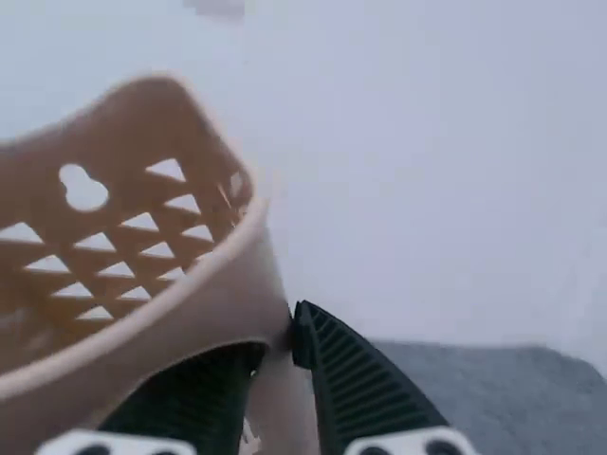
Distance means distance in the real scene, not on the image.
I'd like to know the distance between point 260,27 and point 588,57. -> Looks like 34.7 centimeters.
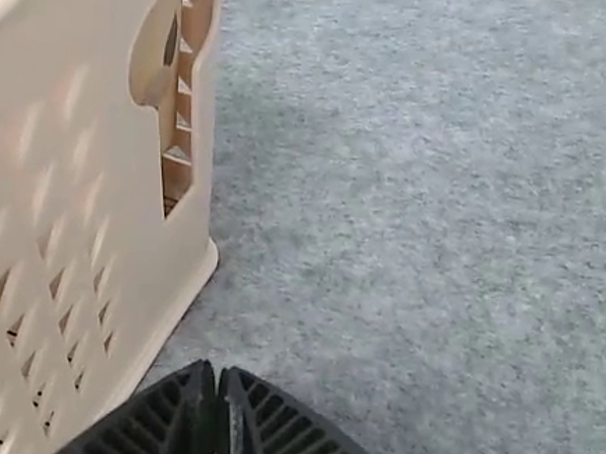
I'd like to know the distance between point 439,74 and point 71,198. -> Looks like 30.1 centimeters.
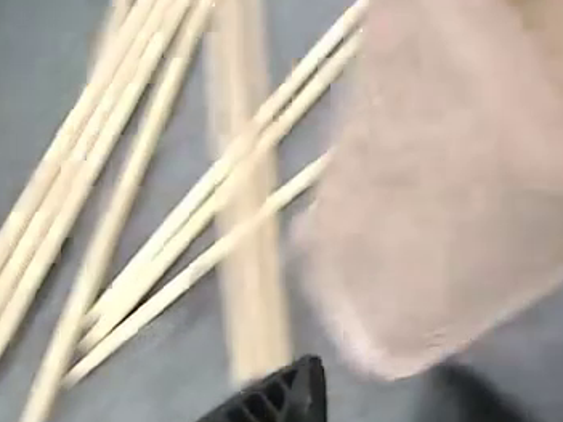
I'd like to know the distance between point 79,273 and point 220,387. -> Looks like 6.1 centimeters.
